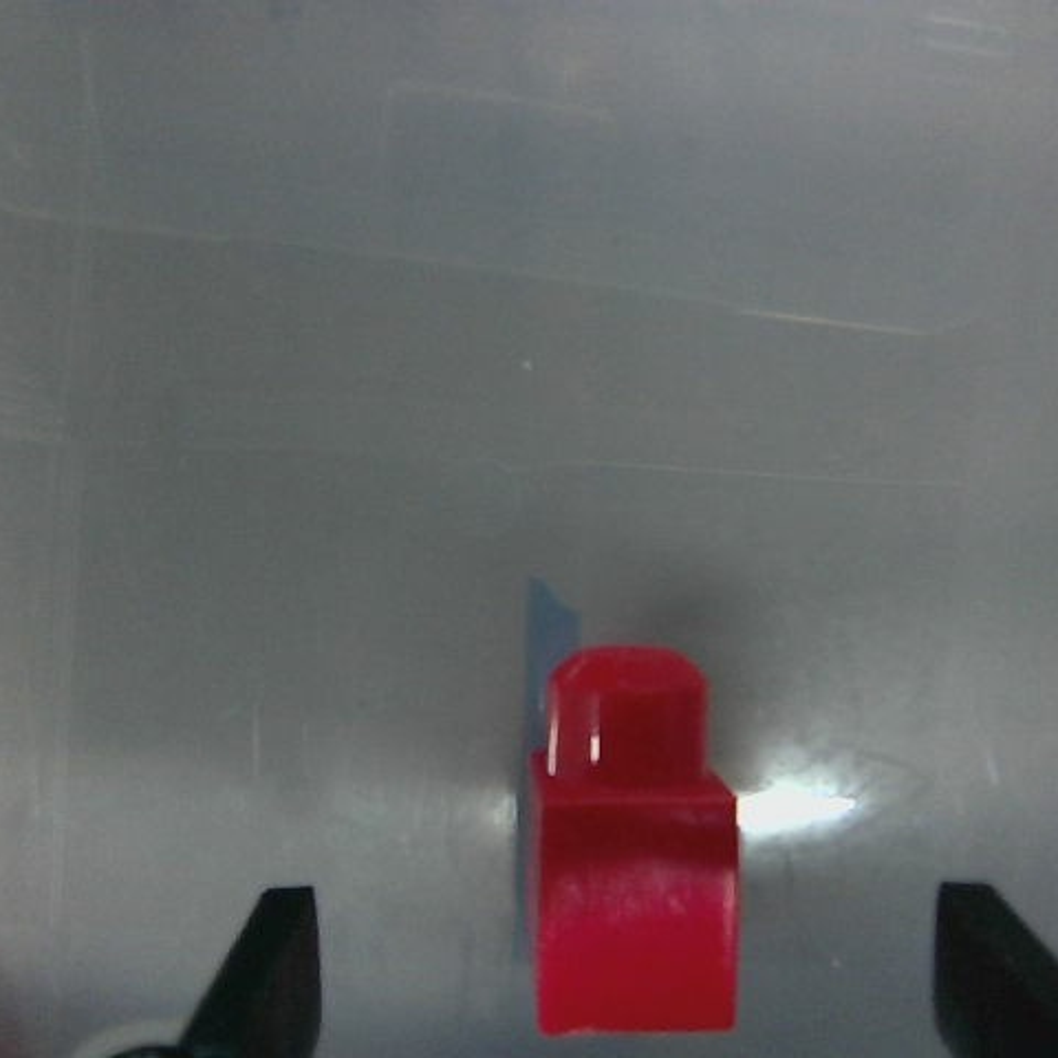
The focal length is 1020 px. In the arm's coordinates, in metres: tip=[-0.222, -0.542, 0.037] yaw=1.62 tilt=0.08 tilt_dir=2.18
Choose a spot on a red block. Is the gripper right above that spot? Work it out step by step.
Red block: pixel (635, 893)
Going straight down, the gripper lands at: (631, 899)
Error right in the picture ~ 0.000 m
Error up in the picture ~ 0.003 m
Picture right, in the arm's axes = (cos(yaw), sin(yaw)) = (cos(1.62), sin(1.62)) = (-0.049, 0.999)
Picture up, in the arm's axes = (-sin(yaw), cos(yaw)) = (-0.999, -0.049)
Move = error right * picture right + error up * picture up = 0.000 * (-0.049, 0.999) + 0.003 * (-0.999, -0.049) = (-0.003, 0.000) m
Target = tip + move = (-0.222, -0.542) + (-0.003, 0.000) = (-0.225, -0.542) m
Length of the move = sqrt((-0.003)**2 + 0.000**2) = 0.003 m
Lined up (within 0.02 m)? 0.003 < 0.02, so yes
